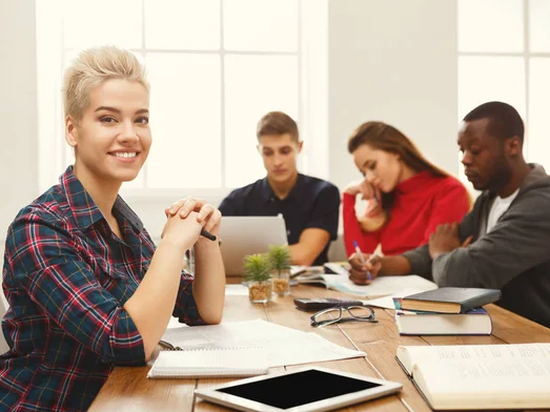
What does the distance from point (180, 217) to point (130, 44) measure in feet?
10.4

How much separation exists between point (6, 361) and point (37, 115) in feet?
9.68

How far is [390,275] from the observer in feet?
8.08

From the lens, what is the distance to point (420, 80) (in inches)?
168

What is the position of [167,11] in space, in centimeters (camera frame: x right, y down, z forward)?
(-69, -125, 433)

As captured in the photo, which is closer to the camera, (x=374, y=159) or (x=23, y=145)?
(x=374, y=159)

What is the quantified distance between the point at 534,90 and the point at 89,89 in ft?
12.9

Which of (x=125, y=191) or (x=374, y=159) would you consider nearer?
(x=374, y=159)

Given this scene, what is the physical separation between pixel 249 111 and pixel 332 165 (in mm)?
668

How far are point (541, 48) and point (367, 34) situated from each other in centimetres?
127

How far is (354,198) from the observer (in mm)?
3473

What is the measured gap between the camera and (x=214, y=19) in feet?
14.4

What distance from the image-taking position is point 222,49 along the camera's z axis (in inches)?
173

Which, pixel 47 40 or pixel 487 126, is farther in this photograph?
pixel 47 40

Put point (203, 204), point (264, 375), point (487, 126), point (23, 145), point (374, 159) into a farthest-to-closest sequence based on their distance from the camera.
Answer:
point (23, 145)
point (374, 159)
point (487, 126)
point (203, 204)
point (264, 375)

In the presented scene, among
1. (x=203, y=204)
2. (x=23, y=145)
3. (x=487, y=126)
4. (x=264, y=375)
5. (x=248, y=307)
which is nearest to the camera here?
(x=264, y=375)

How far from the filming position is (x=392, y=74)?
13.9 ft

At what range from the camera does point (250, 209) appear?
355 centimetres

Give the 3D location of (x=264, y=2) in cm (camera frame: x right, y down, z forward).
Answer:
(-7, -132, 443)

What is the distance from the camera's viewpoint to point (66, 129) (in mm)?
1432

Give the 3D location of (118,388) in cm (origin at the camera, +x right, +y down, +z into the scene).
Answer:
(-24, 28, 104)

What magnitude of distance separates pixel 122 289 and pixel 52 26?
325 cm

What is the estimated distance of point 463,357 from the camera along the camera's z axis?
1.06 metres
